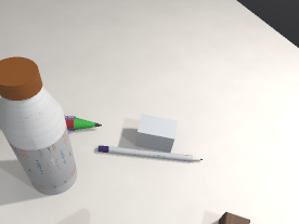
The distance from the camera to the bottle @ (34, 126) is 7.5 in.
From the camera, the pen @ (147, 154) is more distant than pixel (88, 211) by 2.0 in.
Along the camera's viewing axis, the block @ (156, 133) is 11.9 in out.
The camera is separated from pixel (24, 159) by 8.5 in.
Pixel (174, 71) is at a depth of 17.2 in.
Relative to the camera, pixel (187, 145) sits at a depth of 13.1 in.
Measured from the camera, pixel (297, 141) is 14.2 in away.
